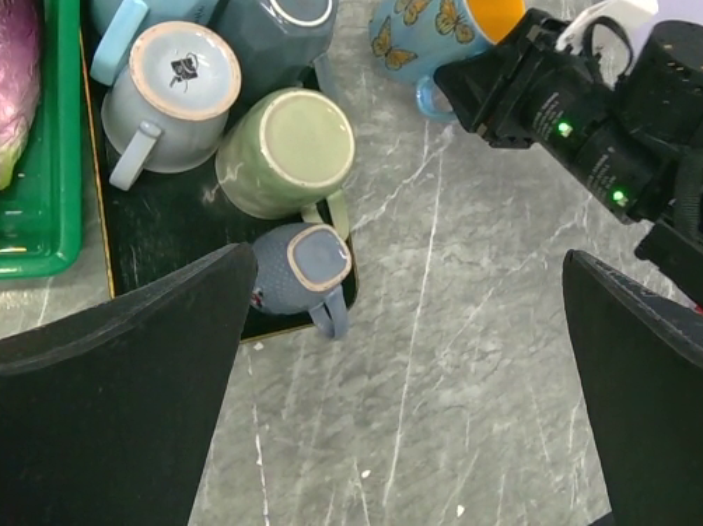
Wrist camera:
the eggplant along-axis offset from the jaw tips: 8 inches
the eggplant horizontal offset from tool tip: Left by 10 inches
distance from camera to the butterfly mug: 17 inches
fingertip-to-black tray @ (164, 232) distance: 13 inches
